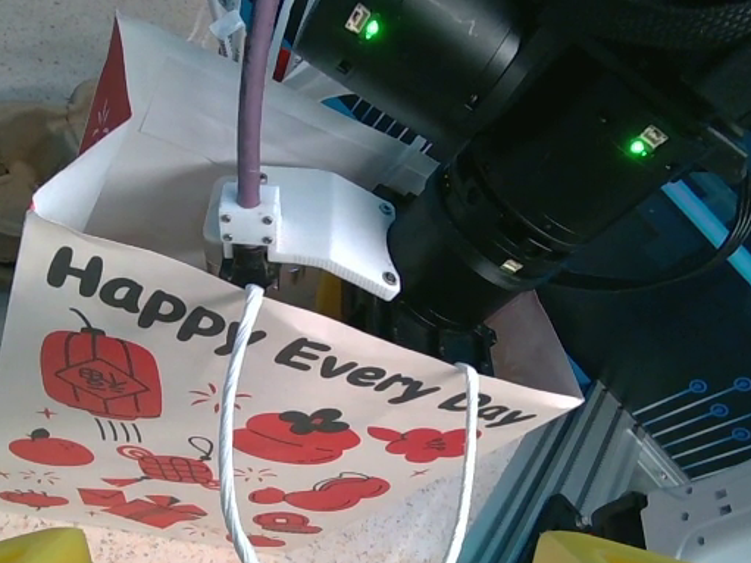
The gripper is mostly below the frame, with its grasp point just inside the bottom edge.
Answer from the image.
* **lateral move to align with the red-and-white gift bag at [118, 338] (metres):** 0.064 to the left
* **the red-and-white gift bag at [118, 338] depth value (metres):** 0.188
